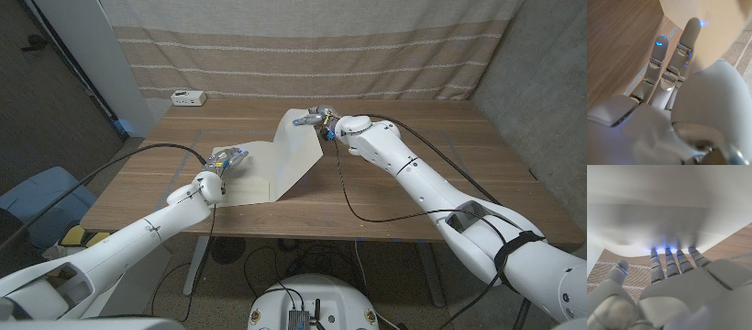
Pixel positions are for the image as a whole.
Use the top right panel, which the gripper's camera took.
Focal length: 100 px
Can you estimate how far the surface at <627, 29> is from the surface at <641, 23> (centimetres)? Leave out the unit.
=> 3.5
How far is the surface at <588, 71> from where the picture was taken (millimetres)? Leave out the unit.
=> 184
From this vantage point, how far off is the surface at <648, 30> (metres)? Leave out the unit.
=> 0.252
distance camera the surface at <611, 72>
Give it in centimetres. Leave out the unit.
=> 21.7
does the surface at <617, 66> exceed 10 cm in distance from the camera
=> Yes
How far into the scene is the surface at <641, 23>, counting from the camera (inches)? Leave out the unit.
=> 8.9
